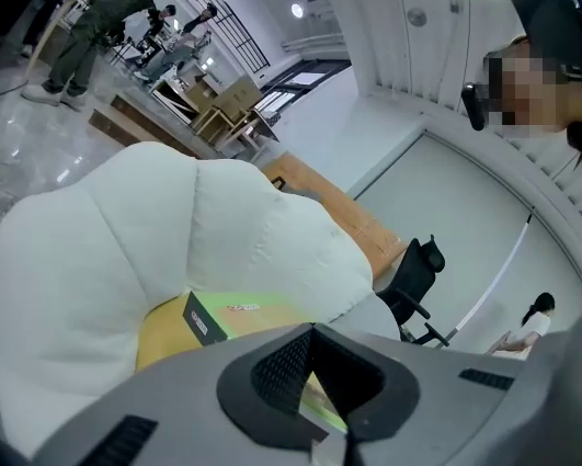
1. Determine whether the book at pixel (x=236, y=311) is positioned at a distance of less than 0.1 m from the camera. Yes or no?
no
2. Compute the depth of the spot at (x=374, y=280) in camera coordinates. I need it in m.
It's roughly 1.23 m from the lens.
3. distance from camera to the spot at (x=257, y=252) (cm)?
It's 41 cm away.
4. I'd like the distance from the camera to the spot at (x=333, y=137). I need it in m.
About 2.00 m.
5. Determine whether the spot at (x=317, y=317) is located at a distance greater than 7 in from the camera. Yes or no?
yes
